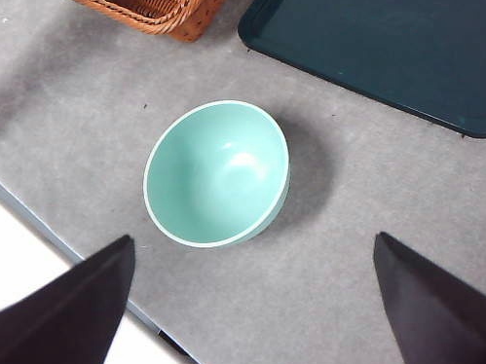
In the tool frame, the up-or-down offset from the tool line to the dark tray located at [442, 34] is 0.9 inches up.
Reaching the basket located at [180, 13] means the fingers travel 2.7 inches left, 1.4 inches up and 12.7 inches forward.
The side offset from the fingertips to the bowl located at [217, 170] works out to 1.3 inches left.
Along where the gripper points, the separation between its tips and the bowl is 9.8 inches.
The fingertips would draw level with the dark tray after a forward move of 11.1 inches.
